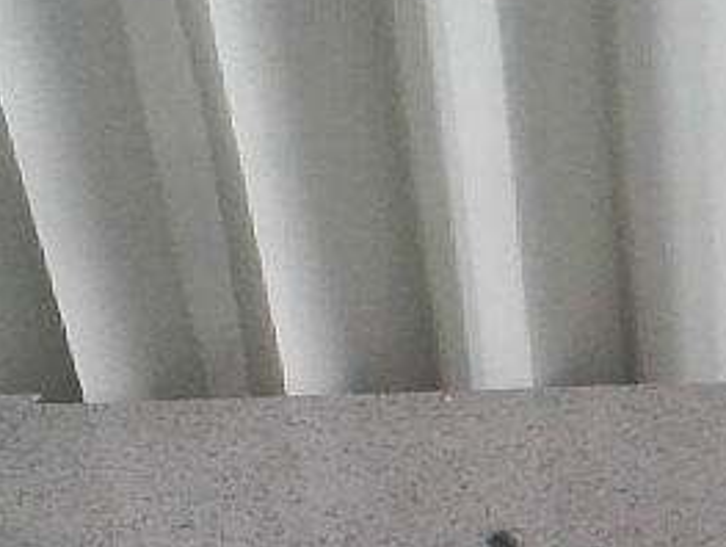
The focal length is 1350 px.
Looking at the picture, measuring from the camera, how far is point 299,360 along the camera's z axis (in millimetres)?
787

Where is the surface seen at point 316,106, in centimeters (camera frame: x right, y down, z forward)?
(-2.4, -8.7, 71.4)

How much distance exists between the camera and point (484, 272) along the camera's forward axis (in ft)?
2.416

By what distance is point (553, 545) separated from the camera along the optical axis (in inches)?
24.51

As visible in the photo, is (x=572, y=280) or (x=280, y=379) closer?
(x=572, y=280)

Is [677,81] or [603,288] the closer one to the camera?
[677,81]

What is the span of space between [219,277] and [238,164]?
0.073 m

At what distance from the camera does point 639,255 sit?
2.386 feet

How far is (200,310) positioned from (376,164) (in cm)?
15.1

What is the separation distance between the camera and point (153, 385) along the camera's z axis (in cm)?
83.3

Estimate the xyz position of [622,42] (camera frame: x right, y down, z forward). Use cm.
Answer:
(13.1, -11.7, 67.6)

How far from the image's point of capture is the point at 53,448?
770 mm

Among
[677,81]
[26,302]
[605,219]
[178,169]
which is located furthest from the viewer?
[26,302]

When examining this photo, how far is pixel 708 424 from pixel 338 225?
22.6cm

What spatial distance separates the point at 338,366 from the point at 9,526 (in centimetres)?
19.2

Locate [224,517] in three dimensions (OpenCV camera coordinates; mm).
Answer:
(-67, 121, 685)

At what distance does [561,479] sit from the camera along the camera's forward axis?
66.6 cm

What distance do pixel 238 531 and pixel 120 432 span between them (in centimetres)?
13.3

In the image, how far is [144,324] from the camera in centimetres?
81.3

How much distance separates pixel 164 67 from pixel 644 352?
0.306 meters

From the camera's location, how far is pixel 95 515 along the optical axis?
70.6 centimetres

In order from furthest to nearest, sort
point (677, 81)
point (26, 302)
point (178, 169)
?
point (26, 302)
point (178, 169)
point (677, 81)
